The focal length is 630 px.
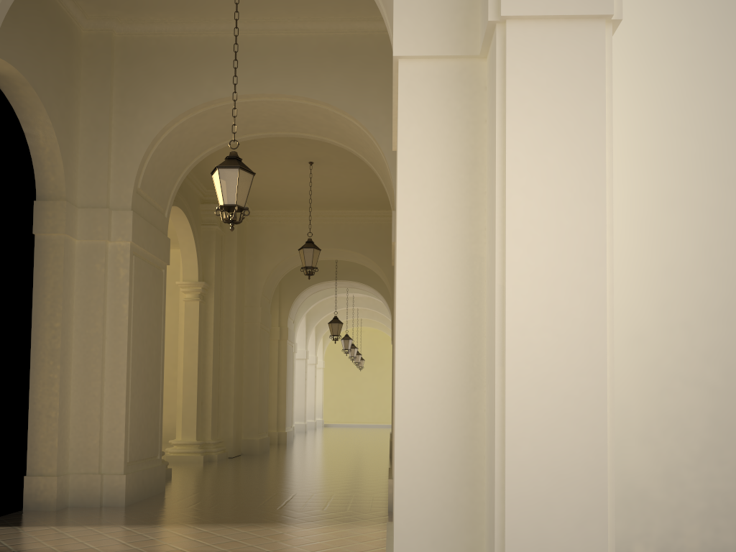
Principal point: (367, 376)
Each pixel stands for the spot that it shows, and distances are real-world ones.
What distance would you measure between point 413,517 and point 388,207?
1384 cm

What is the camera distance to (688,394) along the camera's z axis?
517cm

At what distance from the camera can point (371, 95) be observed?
28.0 ft

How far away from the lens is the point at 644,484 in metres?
5.16

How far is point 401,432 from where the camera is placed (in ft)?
12.6

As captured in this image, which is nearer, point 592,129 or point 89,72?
point 592,129

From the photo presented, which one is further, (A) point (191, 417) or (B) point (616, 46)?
(A) point (191, 417)

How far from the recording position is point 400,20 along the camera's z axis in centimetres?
393

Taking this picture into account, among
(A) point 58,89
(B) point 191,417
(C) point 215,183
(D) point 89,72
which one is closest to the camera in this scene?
(C) point 215,183

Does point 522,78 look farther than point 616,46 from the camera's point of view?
No

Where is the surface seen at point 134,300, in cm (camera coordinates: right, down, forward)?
(-324, -105, 872)

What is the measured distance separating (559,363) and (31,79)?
7266 millimetres

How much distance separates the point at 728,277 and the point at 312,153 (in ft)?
31.8

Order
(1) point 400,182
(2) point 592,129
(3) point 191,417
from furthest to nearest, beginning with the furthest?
(3) point 191,417, (1) point 400,182, (2) point 592,129

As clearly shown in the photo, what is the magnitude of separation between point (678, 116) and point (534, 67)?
2.47 meters

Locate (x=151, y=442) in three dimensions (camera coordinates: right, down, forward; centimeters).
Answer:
(-324, 99, 941)

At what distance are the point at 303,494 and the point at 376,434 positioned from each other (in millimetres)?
19535

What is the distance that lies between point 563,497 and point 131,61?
8.47 meters

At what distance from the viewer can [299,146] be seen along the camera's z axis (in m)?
12.8

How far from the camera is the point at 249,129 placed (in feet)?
31.7

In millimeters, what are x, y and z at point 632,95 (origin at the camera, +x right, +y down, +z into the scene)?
(2224, -2362, 5301)

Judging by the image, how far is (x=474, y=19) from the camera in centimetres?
391

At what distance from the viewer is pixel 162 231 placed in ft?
32.0
